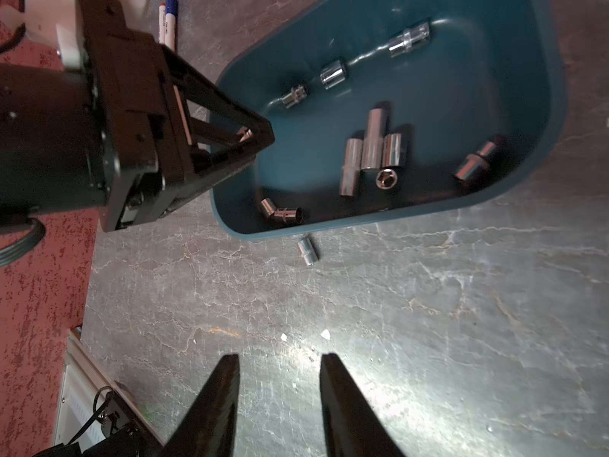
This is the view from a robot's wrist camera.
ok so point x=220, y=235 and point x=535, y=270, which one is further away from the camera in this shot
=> point x=220, y=235
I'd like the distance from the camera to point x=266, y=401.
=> about 28.1 centimeters
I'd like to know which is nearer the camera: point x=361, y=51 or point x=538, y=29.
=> point x=538, y=29
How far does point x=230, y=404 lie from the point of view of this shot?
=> about 8.3 centimeters
